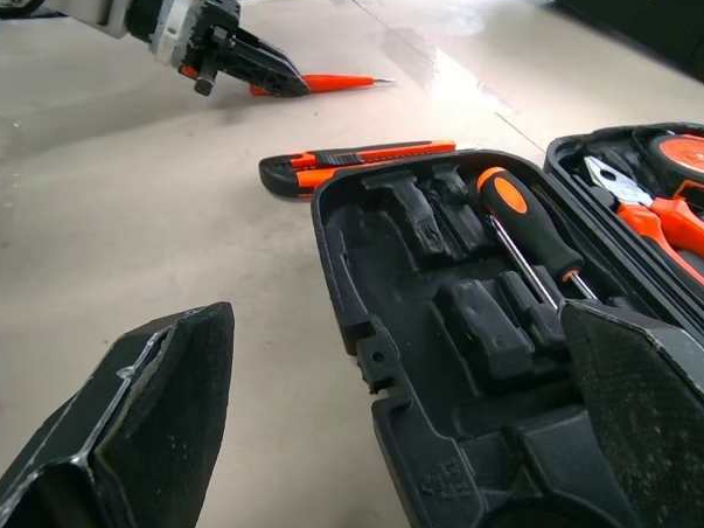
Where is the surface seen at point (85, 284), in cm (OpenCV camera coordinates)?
(-14.1, 1.1, 23.8)

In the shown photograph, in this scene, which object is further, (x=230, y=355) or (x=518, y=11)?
(x=518, y=11)

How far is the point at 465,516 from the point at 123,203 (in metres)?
0.25

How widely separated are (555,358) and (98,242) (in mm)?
246

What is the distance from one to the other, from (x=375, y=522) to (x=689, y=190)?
0.26 metres

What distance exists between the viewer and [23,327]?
220 millimetres

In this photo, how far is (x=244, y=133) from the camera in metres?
0.33

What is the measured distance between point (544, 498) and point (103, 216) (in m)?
0.27

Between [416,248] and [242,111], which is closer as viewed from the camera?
[416,248]

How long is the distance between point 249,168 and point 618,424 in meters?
0.27

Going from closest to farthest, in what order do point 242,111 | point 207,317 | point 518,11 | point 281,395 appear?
point 207,317
point 281,395
point 242,111
point 518,11

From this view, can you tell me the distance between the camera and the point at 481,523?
0.15m

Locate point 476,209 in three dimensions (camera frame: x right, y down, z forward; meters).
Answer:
(0.071, -0.031, 0.263)

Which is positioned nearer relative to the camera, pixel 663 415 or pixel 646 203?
pixel 663 415

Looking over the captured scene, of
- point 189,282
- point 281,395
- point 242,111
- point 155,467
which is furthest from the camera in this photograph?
point 242,111

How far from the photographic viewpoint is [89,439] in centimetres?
5.4

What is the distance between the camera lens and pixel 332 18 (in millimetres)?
478

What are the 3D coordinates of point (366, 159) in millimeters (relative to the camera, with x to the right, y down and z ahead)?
(9, -67, 298)

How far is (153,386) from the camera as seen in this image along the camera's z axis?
2.52 inches

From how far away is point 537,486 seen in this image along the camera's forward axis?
15.9 cm

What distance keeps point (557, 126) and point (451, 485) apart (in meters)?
0.28

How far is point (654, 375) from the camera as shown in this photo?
7.1 centimetres

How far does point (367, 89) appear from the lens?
0.38 metres
